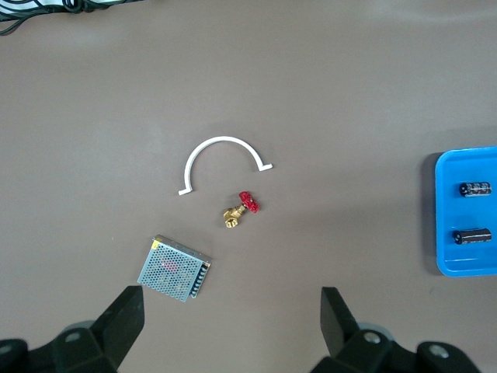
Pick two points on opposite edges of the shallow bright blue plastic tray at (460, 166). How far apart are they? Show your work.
Physical size ≈ 26.0 cm
Edge pixels: (465, 149), (465, 275)
Apparent size = 275 − 149 = 126 px
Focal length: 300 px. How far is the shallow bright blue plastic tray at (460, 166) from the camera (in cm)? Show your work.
Depth = focal length × physical size / apparent size = 300 × 26.0 / 126 = 61.9 cm
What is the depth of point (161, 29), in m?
0.61
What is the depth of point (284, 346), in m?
0.67
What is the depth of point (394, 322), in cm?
66.5
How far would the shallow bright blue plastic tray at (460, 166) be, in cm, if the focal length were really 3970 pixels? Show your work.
Depth = focal length × physical size / apparent size = 3970 × 26.0 / 126 = 819.2 cm
